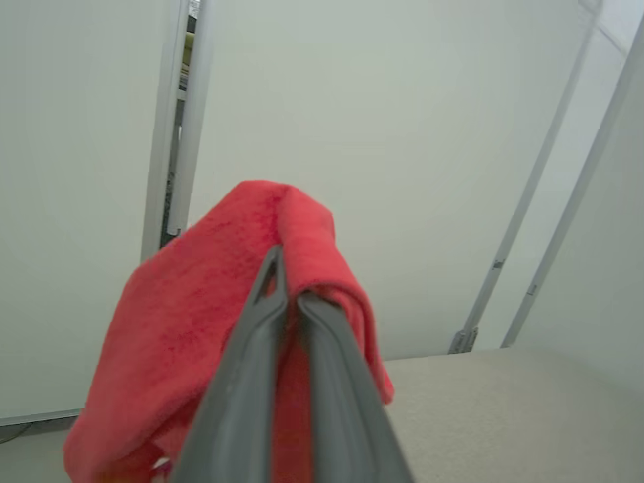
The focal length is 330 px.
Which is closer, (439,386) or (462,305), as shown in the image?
(439,386)

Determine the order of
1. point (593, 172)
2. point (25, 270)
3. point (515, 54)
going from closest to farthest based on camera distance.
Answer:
point (25, 270), point (515, 54), point (593, 172)

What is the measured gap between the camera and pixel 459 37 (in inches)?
28.98

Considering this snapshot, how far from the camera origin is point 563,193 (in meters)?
1.05

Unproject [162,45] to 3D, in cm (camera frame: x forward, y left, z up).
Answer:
(49.8, 25.7, 31.7)

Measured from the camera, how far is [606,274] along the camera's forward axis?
0.94 metres

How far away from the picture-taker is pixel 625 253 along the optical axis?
90.9cm

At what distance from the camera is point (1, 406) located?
57.0 centimetres

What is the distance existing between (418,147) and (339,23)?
0.34 m

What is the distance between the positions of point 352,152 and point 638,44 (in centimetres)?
86.9

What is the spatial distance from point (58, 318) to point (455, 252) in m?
1.04

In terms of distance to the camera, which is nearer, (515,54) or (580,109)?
(515,54)

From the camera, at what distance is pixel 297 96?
0.62 m

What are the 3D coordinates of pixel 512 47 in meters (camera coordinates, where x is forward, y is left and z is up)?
(0.820, -0.470, 0.481)

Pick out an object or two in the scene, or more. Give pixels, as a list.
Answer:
- clothing [192, 322]

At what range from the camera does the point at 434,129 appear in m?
0.81

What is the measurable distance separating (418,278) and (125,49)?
909mm

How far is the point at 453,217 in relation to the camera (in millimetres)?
984
